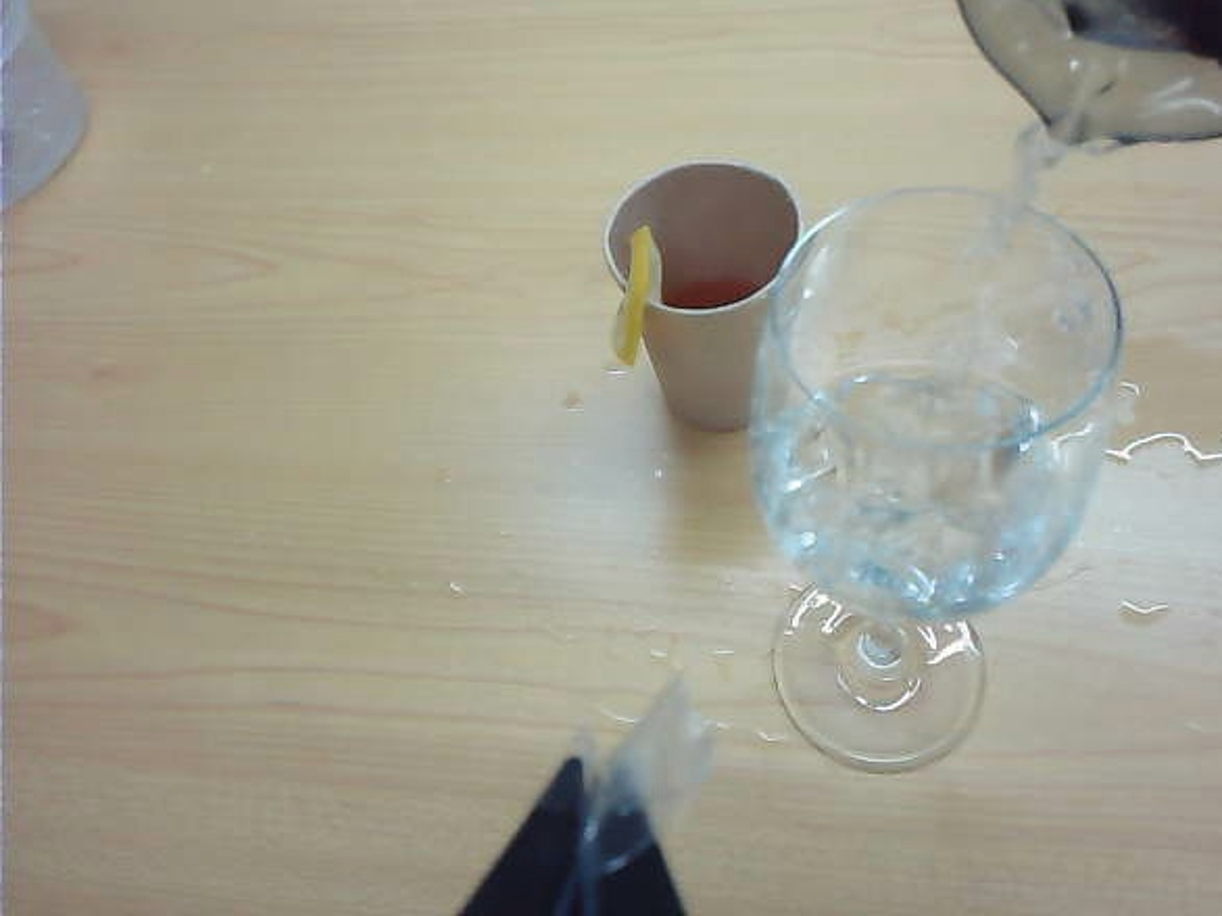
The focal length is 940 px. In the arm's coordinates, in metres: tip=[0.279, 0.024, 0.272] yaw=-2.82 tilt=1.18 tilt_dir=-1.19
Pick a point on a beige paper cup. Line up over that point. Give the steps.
Beige paper cup: pixel (724, 222)
Going straight down, the gripper lands: below the image
Error right in the image ≈ 0.000 m
Error up in the image ≈ 0.269 m
Image right, in the arm's axes = (cos(yaw), sin(yaw)) = (cos(-2.82), sin(-2.82)) = (-0.949, -0.316)
Image up, in the arm's axes = (-sin(yaw), cos(yaw)) = (0.316, -0.949)
Move = error right * image right + error up * image up = 0.000 * (-0.949, -0.316) + 0.269 * (0.316, -0.949) = (0.085, -0.255) m
Goal = tip + move = (0.279, 0.024) + (0.085, -0.255) = (0.364, -0.231) m
Length of the move = sqrt(0.085^2 + (-0.255)^2) = 0.269 m
Lined up before moving (within 0.02 m)? 0.269 >= 0.02, so no
